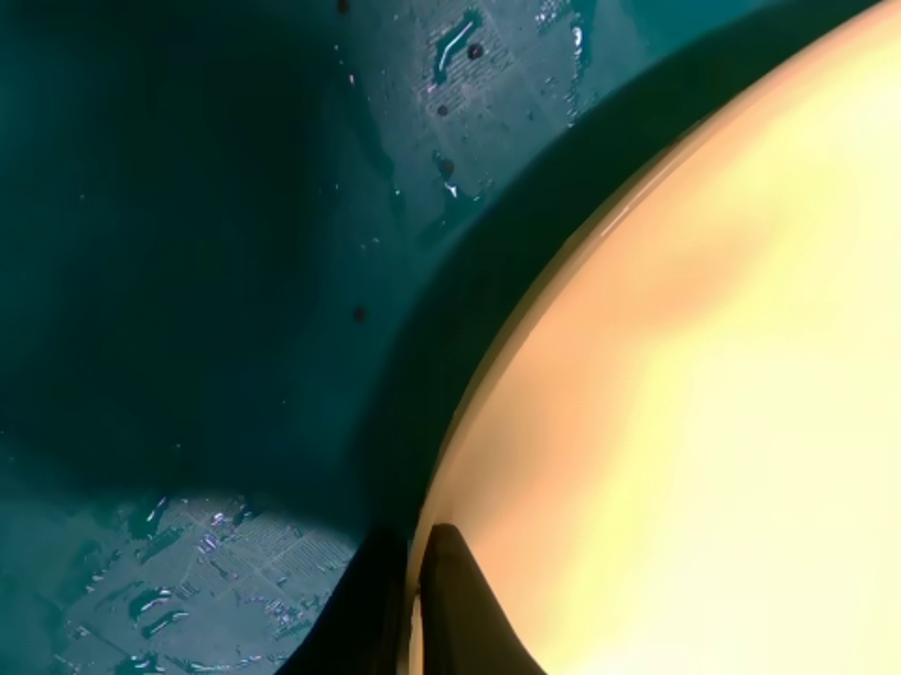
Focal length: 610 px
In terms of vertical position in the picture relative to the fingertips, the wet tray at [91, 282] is further up.
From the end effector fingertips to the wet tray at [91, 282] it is 6.0 cm.
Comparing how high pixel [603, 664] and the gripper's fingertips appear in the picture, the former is lower.
